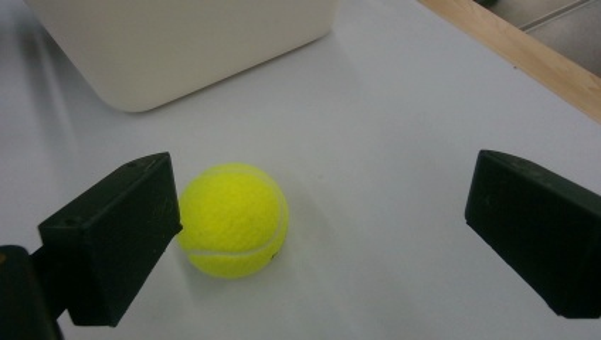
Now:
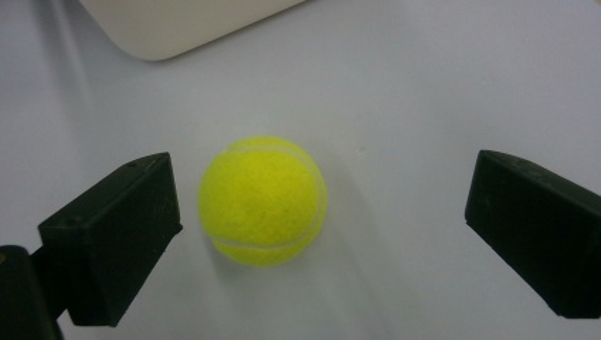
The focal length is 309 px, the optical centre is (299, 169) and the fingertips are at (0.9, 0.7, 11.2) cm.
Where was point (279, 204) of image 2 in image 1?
[245, 213]
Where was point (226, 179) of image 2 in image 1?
[199, 196]
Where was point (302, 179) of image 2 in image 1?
[264, 193]
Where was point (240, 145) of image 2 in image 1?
[211, 170]
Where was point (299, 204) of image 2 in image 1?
[262, 214]
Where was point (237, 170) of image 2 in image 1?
[208, 188]
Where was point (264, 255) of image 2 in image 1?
[233, 262]
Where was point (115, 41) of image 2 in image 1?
[100, 95]
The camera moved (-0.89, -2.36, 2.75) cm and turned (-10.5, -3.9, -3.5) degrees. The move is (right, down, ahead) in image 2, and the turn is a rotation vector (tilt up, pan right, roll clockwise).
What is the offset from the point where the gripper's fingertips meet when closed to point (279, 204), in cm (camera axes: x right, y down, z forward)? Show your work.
Same point in image 1: (245, 213)
Lens distortion: small
Corrected for the turn = (245, 213) rotated by (10.5, 3.9, 3.5) degrees = (266, 153)
Shift in y = 153 − 204 = -51 px
Pixels from centre = 153 − 169 = -16 px
Depth = (focal length × move down − pixels from centre × move ahead) ÷ shift = (309 × (-2.36) − (-16) × 2.75) ÷ (-51) = (-729.24 − (-44)) ÷ (-51) = -685.24 ÷ (-51) = 13.4 cm
Right of the camera = (x − centre x) × depth ÷ focal length = (279 − 299) × 13.4 ÷ 309 = -0.9 cm
Down from the camera = (y − centre y) × depth ÷ focal length = (204 − 169) × 13.4 ÷ 309 = 1.5 cm
From the fingertips = (right, down, depth) − fingertips = (-0.9, 1.5, 13.4) − (0.9, 0.7, 11.2) = (-1.8, 0.8, 2.2) cm
Between the fingers? no
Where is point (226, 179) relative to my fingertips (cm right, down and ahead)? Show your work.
Same point in image 1: (199, 196)
Lens distortion: small
Corrected for the turn = (199, 196) rotated by (10.5, 3.9, 3.5) degrees = (222, 134)
Shift in y = 134 − 179 = -45 px
Pixels from centre = 134 − 169 = -35 px
Depth = (focal length × move down − pixels from centre × move ahead) ÷ shift = (309 × (-2.36) − (-35) × 2.75) ÷ (-45) = (-729.24 − (-96.25)) ÷ (-45) = -632.99 ÷ (-45) = 14.1 cm
Right of the camera = (x − centre x) × depth ÷ focal length = (226 − 299) × 14.1 ÷ 309 = -3.3 cm
Down from the camera = (y − centre y) × depth ÷ focal length = (179 − 169) × 14.1 ÷ 309 = 0.5 cm
From the fingertips = (right, down, depth) − fingertips = (-3.3, 0.5, 14.1) − (0.9, 0.7, 11.2) = (-4.2, -0.2, 2.9) cm
Between the fingers? no
